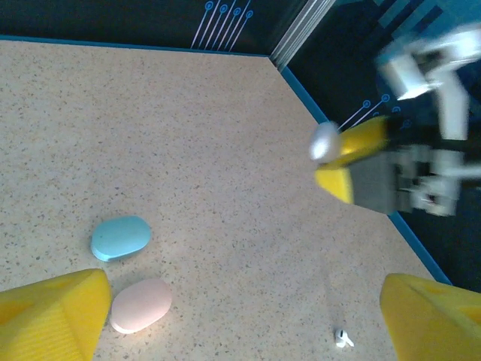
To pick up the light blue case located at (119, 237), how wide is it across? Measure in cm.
5.9 cm
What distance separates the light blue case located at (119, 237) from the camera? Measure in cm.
29.9 cm
